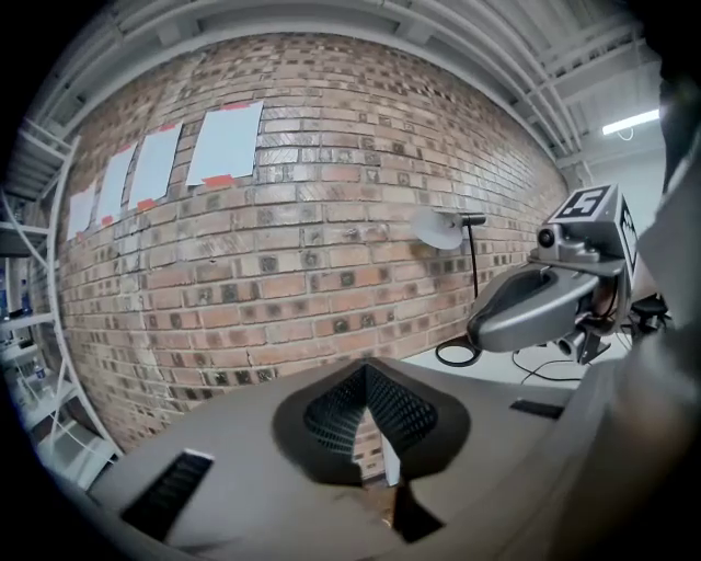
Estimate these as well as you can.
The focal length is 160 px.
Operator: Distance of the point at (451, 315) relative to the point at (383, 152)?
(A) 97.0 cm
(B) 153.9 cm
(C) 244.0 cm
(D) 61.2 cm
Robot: D
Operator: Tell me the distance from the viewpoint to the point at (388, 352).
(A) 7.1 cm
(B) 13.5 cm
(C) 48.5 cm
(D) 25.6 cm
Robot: C
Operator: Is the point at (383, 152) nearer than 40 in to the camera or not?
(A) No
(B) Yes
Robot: B
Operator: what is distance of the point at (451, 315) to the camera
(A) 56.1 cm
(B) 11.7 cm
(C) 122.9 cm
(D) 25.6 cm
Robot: A
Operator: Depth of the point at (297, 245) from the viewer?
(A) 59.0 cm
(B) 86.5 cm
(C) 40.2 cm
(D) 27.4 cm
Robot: C
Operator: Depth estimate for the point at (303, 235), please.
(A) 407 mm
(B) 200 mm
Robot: A
